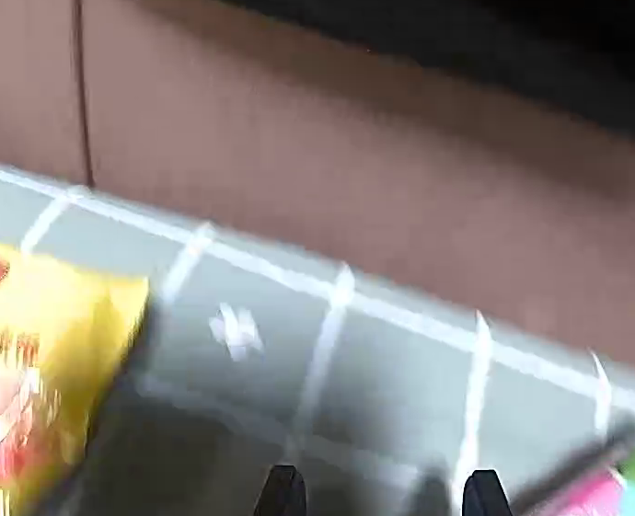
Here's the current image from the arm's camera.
What depth would a depth sensor at the camera report for point x=231, y=457, in centimeters?
13.3 centimeters
Can you tell how far point x=24, y=288 is from the camera, in centimeters?
12.6 centimeters
What distance separates point x=92, y=189 from the camera, in centimeters?
18.1 centimeters
Taking depth into account, what's the distance between point x=410, y=28 and point x=92, y=182, in centimeters?
12.3 centimeters
please estimate depth for point x=504, y=51
Use centimeters.
9.8 centimeters
